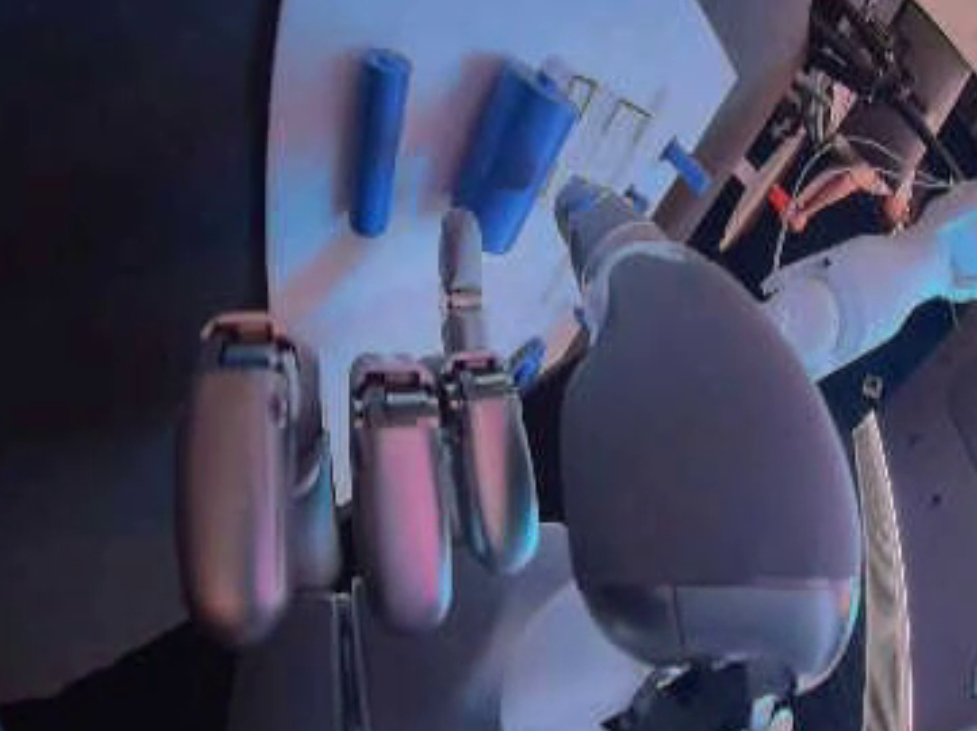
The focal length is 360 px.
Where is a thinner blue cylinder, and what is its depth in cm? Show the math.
Location: (374, 139)
Edges: (362, 236), (388, 51)
Size in pixels = sqrt((388 - 362)^2 + (236 - 51)^2) = 187 px
Actual size: about 5.1 cm
Depth = focal length * actual size / size in pixels = 360 * 5.1 / 187 = 9.8 cm
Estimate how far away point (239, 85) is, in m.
0.071
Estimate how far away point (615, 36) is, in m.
0.159
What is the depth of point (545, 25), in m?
0.129
